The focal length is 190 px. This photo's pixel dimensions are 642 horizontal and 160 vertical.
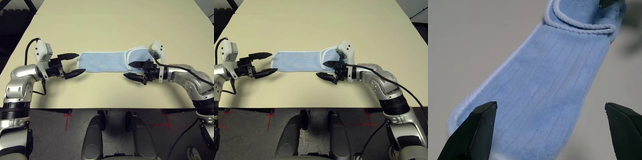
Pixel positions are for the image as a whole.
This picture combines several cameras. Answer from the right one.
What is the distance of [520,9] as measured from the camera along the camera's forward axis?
1.076ft

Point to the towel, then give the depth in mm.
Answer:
[547,88], 202 mm

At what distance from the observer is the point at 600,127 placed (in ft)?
0.569

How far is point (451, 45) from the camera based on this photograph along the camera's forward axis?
255 millimetres

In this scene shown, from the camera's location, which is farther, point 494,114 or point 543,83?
point 543,83

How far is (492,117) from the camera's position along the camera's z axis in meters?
0.111

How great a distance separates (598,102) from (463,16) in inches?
9.84

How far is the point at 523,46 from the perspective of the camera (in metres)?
0.251

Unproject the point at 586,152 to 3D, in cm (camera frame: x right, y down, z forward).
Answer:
(4.3, 6.1, 15.6)

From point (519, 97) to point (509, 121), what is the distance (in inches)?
1.16

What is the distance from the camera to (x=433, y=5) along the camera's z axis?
338 mm

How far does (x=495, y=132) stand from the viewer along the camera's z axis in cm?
16.4

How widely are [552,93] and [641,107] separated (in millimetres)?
89

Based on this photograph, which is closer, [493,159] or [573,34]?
[493,159]

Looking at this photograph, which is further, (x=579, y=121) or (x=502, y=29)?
(x=502, y=29)

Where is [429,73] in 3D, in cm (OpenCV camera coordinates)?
(-12.2, -0.8, 21.9)

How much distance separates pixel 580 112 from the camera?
18.4cm

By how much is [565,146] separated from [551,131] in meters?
0.018
